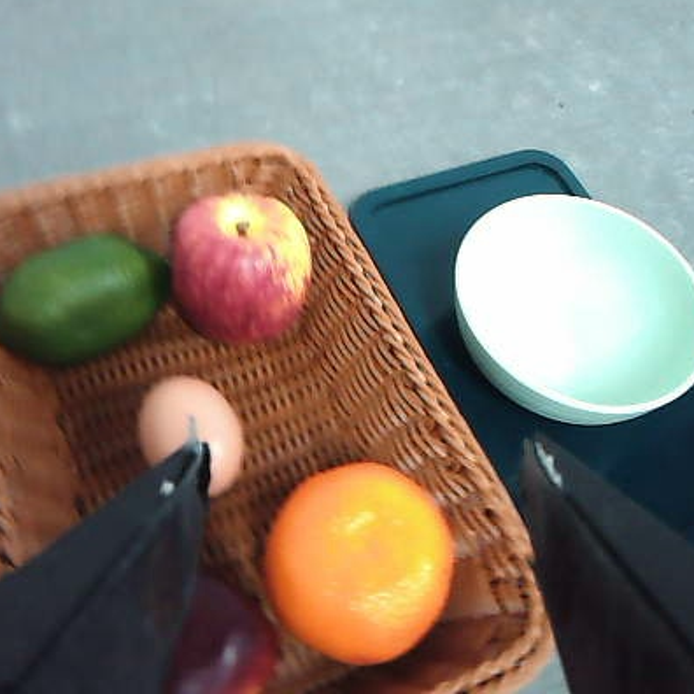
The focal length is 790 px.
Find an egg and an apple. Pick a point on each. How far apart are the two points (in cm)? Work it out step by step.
Egg: pixel (177, 400), depth ≈ 36.4 cm
Apple: pixel (239, 246), depth ≈ 37.9 cm
Difference in the image plane ≈ 7.5 cm
Depth difference = 37.9 - 36.4 = 1.5 cm
Straight-line distance = √(difference in the image plane² + depth difference²) = √(7.5² + 1.5²) = 7.6 cm
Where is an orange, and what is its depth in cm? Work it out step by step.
Location: (360, 552)
Edge pixels: (275, 519), (445, 604)
Span in pixels = √((445 - 275)² + (604 - 519)²) = 190 px
Actual span ≈ 7.6 cm
Depth = focal length × actual span / span in pixels = 790 × 7.6 / 190 = 31.6 cm
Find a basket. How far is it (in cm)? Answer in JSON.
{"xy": [340, 391], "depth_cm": 41.6}
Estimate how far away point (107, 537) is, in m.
0.10
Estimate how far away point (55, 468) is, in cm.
36.4
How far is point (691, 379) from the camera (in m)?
0.40
